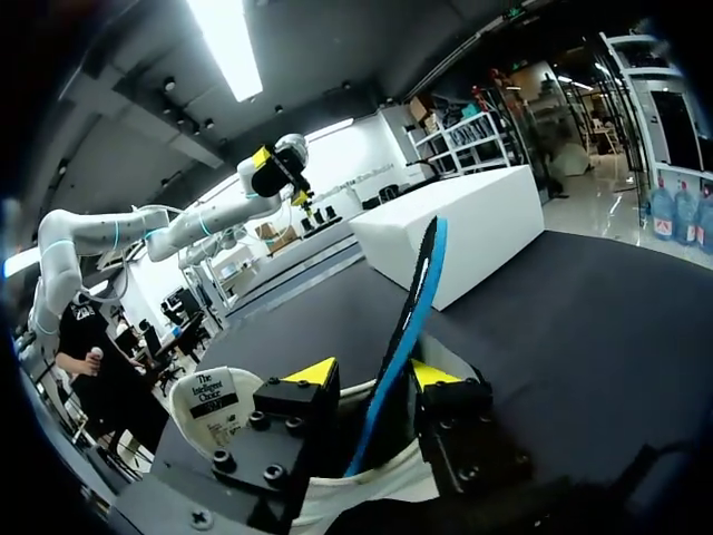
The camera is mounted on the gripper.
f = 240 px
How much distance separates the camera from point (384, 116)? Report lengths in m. 4.239 metres.
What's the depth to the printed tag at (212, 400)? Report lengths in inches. 4.3 inches.
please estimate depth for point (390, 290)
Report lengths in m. 0.483 metres.
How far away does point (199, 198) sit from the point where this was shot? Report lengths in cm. 369.6 centimetres.
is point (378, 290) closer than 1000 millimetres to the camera Yep.
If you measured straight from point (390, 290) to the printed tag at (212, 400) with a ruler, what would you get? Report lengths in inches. 15.9 inches.
